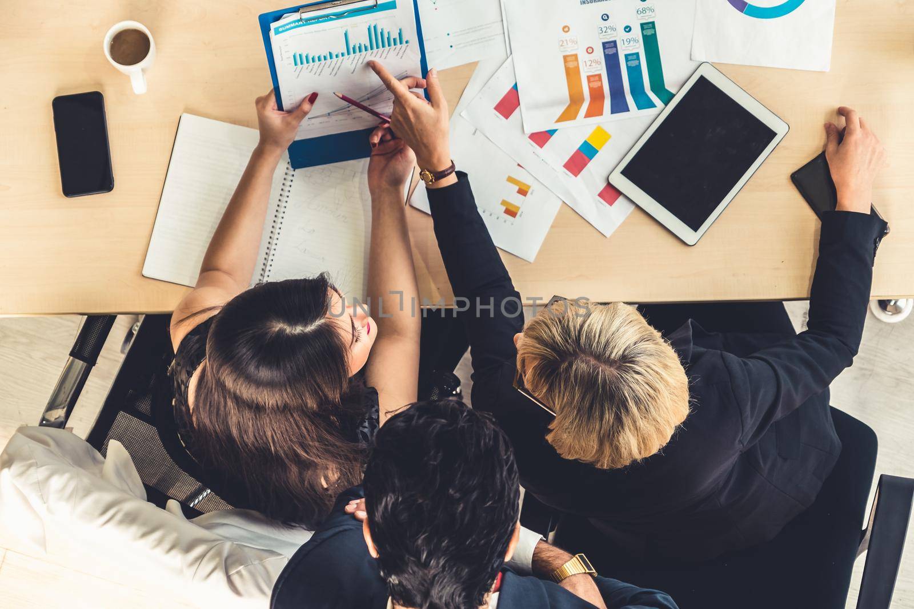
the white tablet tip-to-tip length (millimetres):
234
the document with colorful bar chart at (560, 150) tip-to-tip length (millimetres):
292
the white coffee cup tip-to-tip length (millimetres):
115
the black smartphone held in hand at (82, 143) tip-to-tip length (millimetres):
160
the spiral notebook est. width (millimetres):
334
